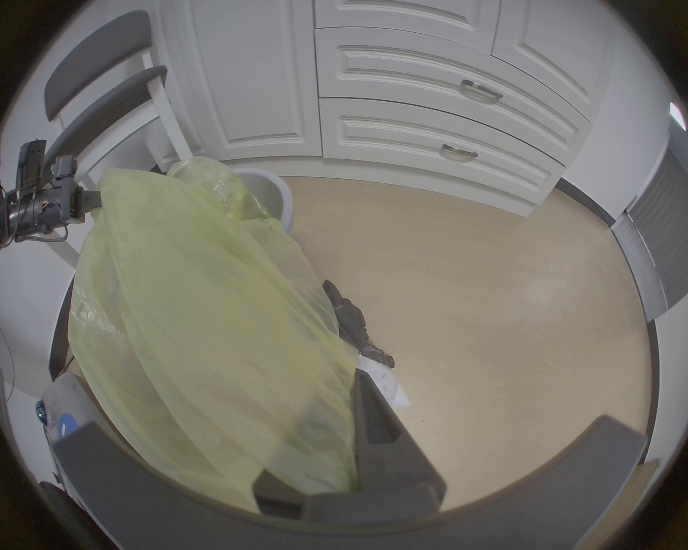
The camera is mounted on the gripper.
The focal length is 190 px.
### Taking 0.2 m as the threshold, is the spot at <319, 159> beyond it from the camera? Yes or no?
yes

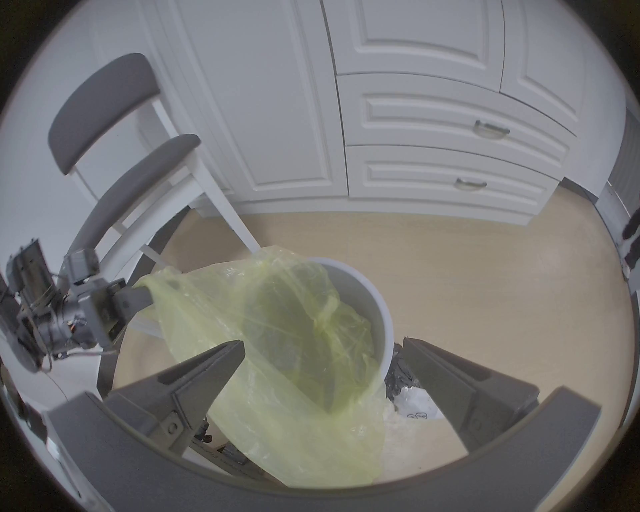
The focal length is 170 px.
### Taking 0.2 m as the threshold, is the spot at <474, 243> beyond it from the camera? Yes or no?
yes

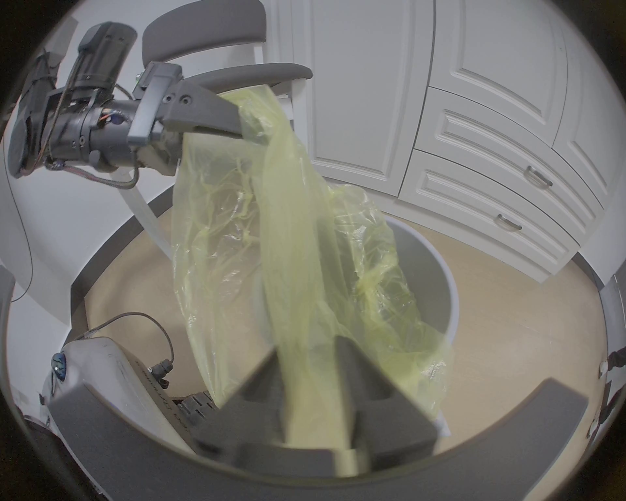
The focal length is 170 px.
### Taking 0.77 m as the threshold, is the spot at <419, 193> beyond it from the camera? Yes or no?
no

